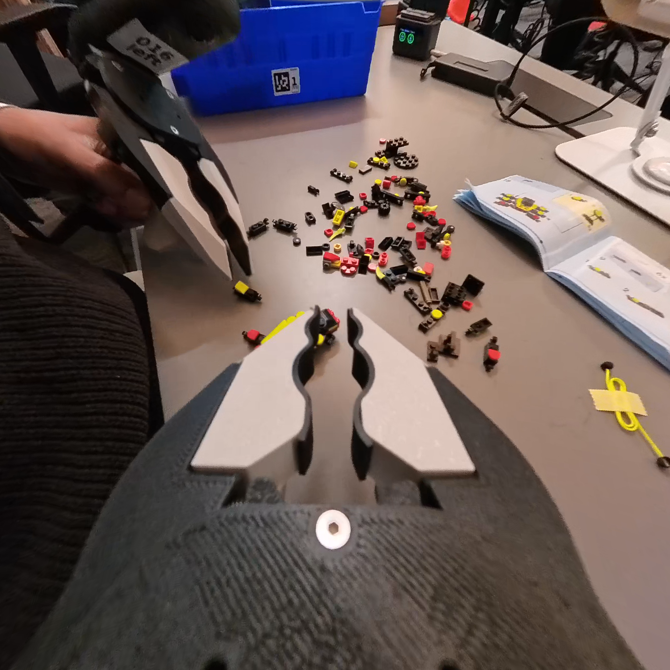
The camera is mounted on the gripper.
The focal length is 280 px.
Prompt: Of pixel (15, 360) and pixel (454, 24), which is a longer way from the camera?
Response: Pixel (454, 24).

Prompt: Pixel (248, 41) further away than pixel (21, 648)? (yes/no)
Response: Yes.

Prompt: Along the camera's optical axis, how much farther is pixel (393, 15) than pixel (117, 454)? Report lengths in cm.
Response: 48.6 centimeters.

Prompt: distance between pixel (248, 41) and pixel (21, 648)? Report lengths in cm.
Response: 55.6 centimeters.

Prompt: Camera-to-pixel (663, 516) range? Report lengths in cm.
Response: 16.6 centimeters.

